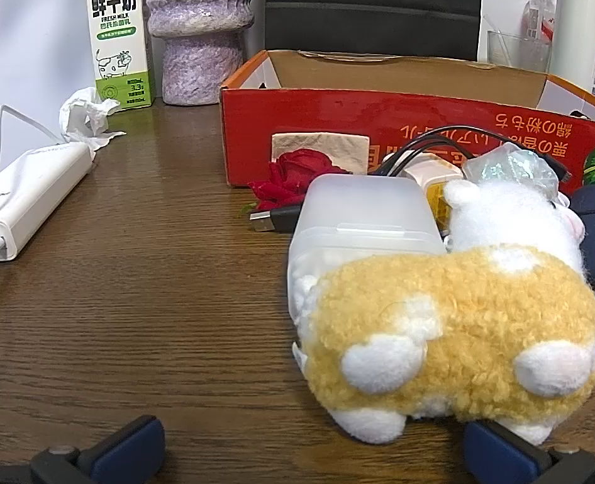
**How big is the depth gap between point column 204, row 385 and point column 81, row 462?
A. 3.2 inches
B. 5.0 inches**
A.

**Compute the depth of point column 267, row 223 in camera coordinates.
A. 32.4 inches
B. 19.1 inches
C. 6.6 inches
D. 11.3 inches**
D.

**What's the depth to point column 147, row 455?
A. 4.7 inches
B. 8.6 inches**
A.

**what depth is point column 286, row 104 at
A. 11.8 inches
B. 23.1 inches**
A.

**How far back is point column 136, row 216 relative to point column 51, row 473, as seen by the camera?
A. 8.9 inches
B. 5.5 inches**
A.

